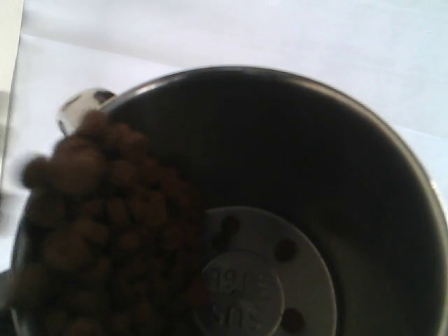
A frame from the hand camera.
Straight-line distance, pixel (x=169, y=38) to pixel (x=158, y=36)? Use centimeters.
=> Somewhere around 1.6 centimeters.
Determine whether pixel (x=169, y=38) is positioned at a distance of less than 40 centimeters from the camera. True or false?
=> false
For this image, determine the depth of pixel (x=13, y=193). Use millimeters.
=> Its depth is about 526 millimeters.
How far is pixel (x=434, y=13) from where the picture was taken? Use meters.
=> 0.538 meters, roughly.
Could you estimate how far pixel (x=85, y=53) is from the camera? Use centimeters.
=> It's 52.7 centimeters away.
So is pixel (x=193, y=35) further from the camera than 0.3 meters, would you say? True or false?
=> true
